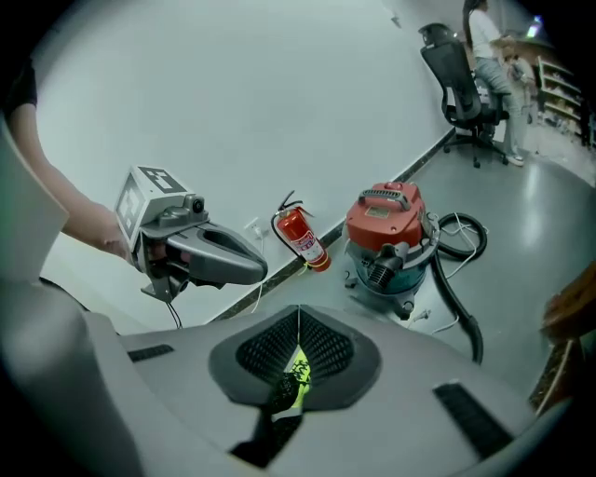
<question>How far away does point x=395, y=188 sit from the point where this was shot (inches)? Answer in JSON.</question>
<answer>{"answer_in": 14.6}</answer>
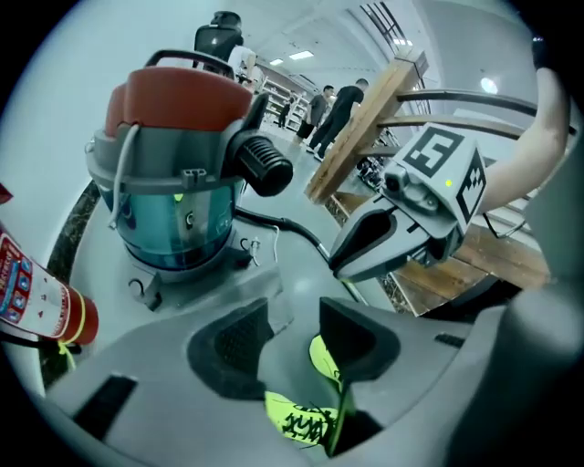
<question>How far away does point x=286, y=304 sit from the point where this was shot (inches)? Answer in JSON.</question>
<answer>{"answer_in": 16.7}</answer>
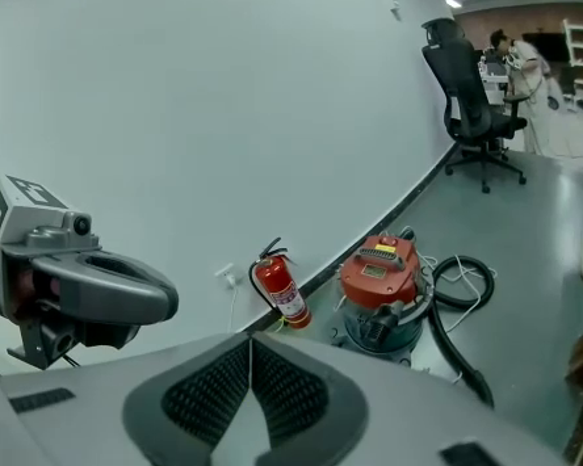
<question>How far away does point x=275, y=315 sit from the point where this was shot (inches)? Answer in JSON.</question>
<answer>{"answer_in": 38.4}</answer>
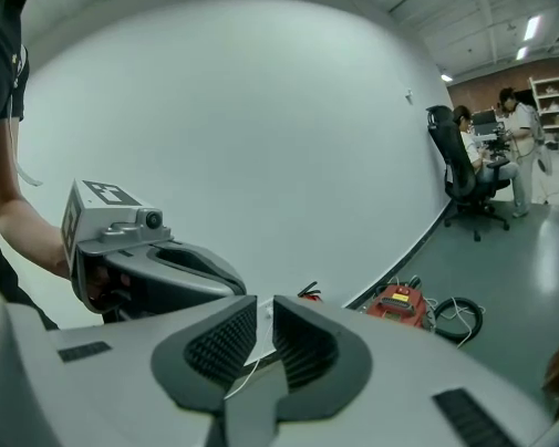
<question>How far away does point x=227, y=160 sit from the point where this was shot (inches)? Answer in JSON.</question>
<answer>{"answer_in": 25.1}</answer>
